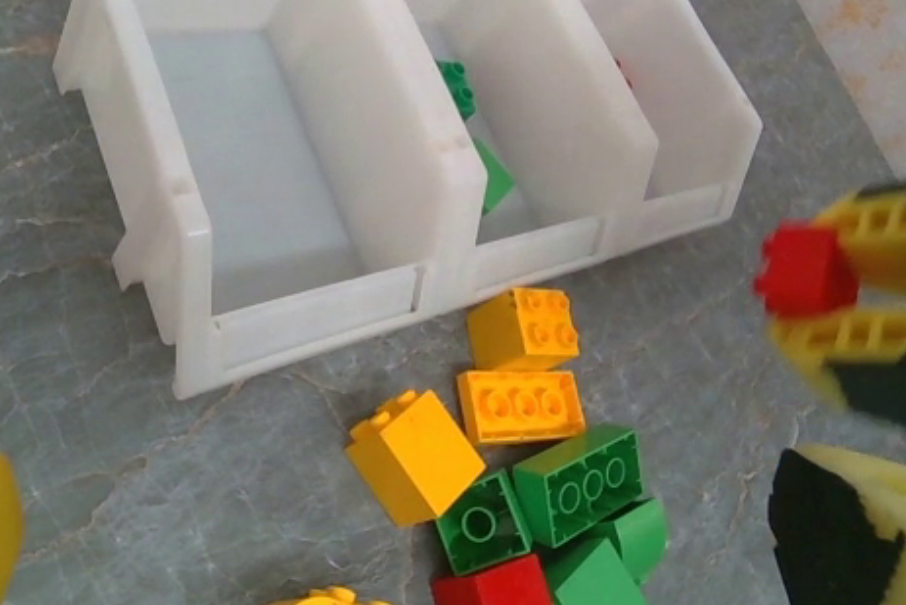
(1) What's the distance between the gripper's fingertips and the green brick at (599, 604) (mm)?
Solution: About 258 mm
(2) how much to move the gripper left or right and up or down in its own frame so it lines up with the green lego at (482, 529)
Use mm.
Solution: 38 mm right; 180 mm down
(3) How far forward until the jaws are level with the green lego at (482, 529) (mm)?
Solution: About 152 mm
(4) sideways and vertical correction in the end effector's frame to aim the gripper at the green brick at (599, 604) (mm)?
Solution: 84 mm right; 203 mm down
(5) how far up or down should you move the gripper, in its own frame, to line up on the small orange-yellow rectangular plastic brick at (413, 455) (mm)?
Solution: 142 mm down
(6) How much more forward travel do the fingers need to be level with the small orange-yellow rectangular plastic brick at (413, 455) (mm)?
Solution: About 153 mm
